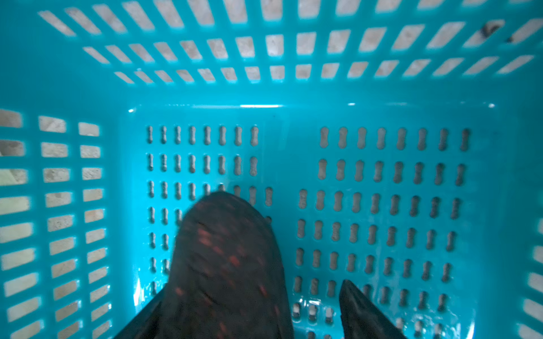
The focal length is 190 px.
> Determine if the teal basket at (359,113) is positioned left of the end effector. Yes or no?
No.
> How much more must the gripper move forward for its fingers to be level with the teal basket? Tell me briefly.
Looks like 4.5 centimetres.
